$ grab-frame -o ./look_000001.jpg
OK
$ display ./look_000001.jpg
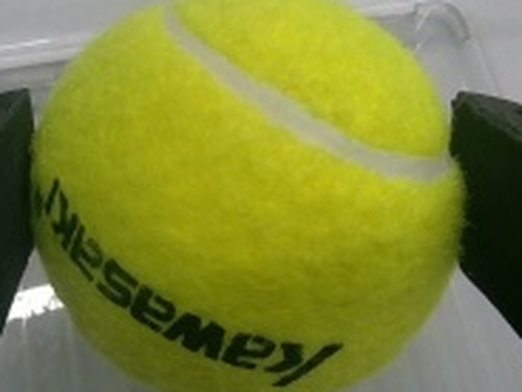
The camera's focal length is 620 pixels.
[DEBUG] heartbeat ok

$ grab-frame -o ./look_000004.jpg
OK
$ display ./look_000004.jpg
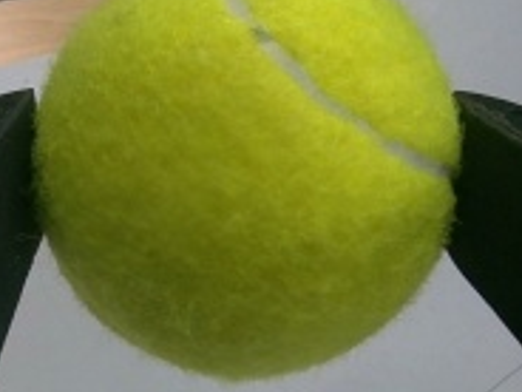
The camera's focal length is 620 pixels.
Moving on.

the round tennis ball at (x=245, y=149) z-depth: 3.2 inches
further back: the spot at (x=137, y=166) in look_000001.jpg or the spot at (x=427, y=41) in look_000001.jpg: the spot at (x=427, y=41) in look_000001.jpg
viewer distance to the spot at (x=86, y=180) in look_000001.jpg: 3.5 inches
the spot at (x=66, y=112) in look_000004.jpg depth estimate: 3.5 inches
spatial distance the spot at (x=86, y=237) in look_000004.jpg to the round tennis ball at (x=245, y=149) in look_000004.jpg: 1.1 inches
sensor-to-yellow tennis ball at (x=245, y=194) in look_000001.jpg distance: 3.2 inches
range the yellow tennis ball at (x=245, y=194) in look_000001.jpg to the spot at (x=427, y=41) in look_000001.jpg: 4.7 inches
